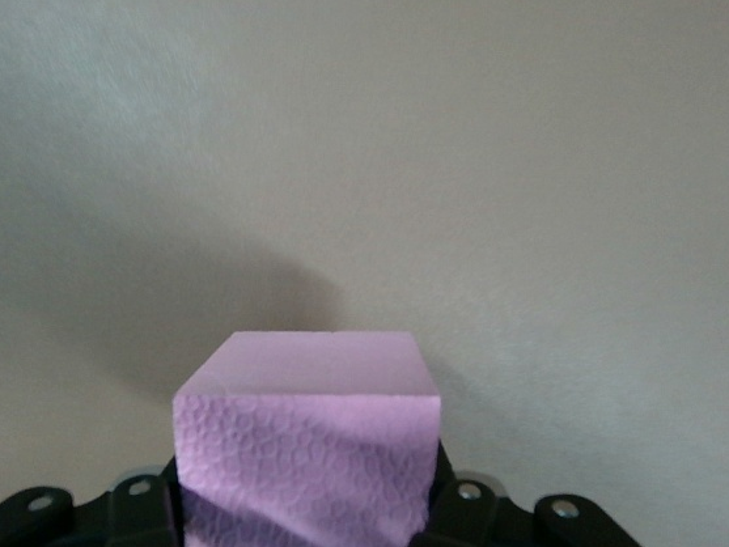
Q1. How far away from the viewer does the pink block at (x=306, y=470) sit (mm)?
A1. 116 millimetres

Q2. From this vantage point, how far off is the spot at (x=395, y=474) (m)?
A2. 0.118 metres

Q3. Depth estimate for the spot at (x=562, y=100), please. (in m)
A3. 0.227 metres

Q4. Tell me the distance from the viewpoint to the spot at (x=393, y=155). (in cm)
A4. 22.1 centimetres

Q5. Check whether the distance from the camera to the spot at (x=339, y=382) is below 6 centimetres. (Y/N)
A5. N

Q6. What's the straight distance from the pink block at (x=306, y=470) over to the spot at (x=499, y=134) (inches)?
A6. 6.7 inches

